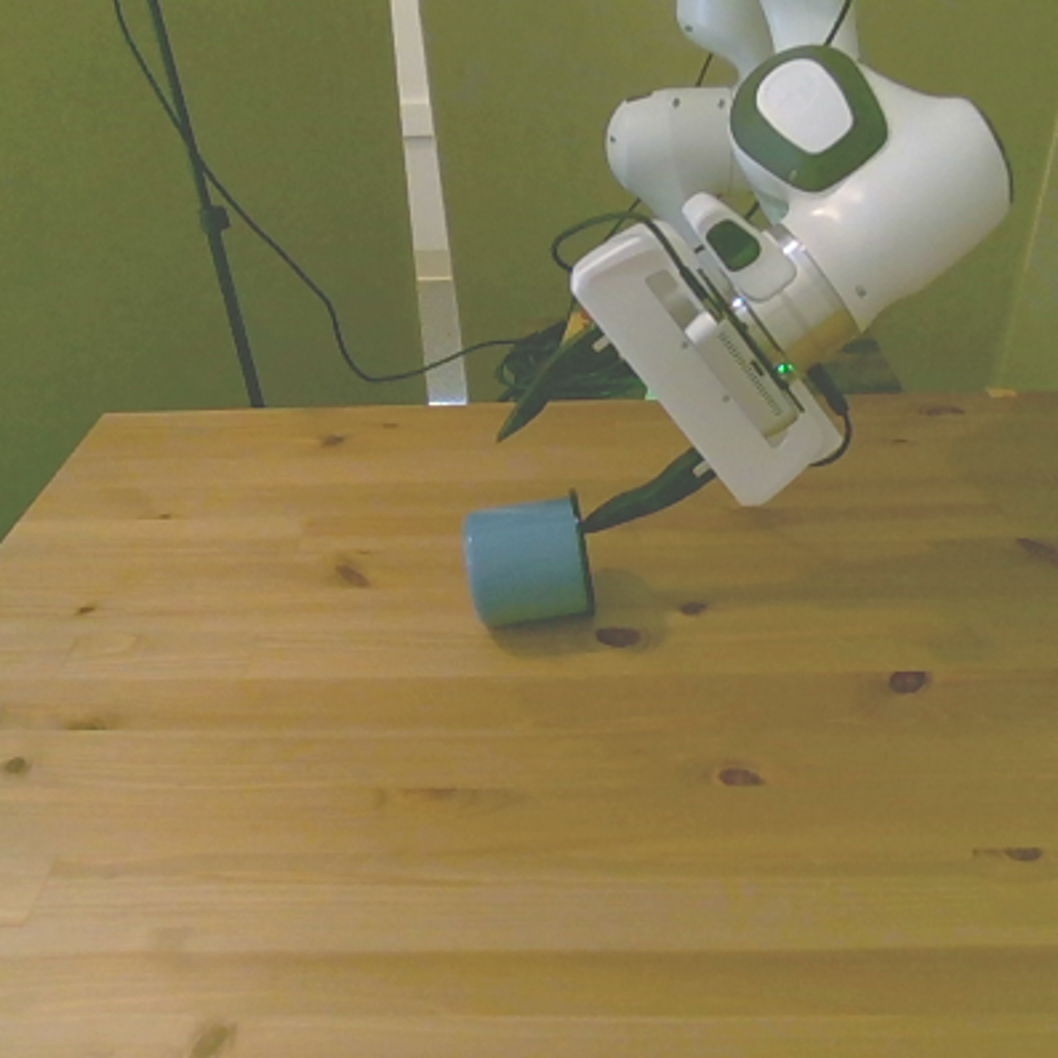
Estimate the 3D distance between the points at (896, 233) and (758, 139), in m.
0.105
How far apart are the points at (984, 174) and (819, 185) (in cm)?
9.2
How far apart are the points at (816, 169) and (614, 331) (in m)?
0.153
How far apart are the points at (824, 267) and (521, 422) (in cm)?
21.1
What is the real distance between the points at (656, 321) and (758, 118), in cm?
13.6
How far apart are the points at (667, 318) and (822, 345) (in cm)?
9.5
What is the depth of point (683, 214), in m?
0.633
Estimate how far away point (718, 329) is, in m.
0.653
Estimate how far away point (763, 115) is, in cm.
63.9
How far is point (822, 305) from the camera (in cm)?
62.0
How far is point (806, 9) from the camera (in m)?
0.769
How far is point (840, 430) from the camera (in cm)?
69.3
